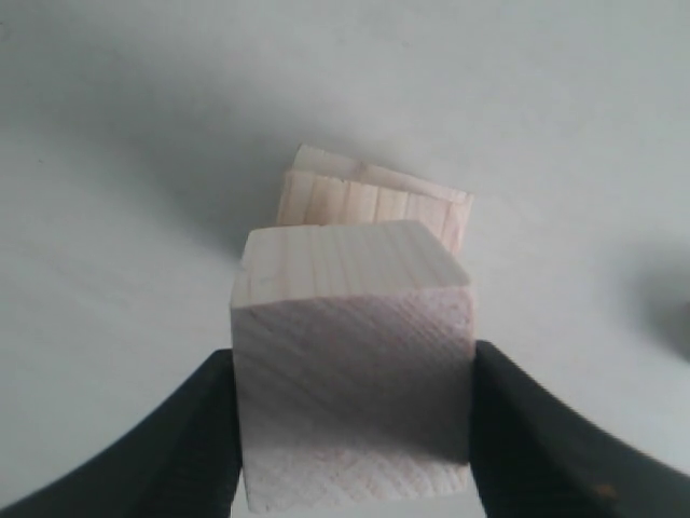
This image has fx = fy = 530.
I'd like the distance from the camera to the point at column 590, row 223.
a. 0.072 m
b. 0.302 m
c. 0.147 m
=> b. 0.302 m
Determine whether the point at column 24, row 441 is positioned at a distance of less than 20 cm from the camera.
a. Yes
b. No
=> b. No
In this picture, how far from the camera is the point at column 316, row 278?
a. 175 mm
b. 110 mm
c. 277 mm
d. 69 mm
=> b. 110 mm
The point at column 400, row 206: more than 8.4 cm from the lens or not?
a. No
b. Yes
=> b. Yes
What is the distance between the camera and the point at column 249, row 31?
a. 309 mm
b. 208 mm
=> a. 309 mm
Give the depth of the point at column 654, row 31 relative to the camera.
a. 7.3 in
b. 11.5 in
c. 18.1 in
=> b. 11.5 in
